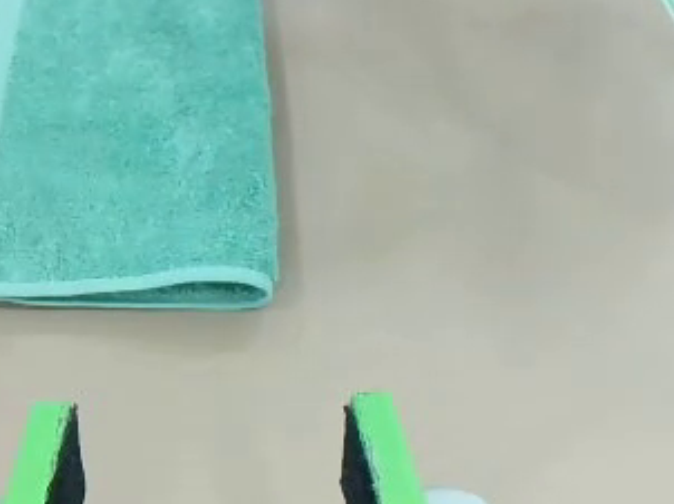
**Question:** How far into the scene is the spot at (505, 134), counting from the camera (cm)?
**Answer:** around 47.2cm

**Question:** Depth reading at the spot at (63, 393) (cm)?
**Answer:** around 34.4cm

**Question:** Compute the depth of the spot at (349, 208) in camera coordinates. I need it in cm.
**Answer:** around 42.5cm

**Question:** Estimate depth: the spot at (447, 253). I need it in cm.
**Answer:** around 42.0cm

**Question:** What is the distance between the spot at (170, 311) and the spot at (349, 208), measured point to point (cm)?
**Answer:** around 11.0cm

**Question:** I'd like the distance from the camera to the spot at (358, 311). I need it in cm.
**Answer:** around 39.3cm

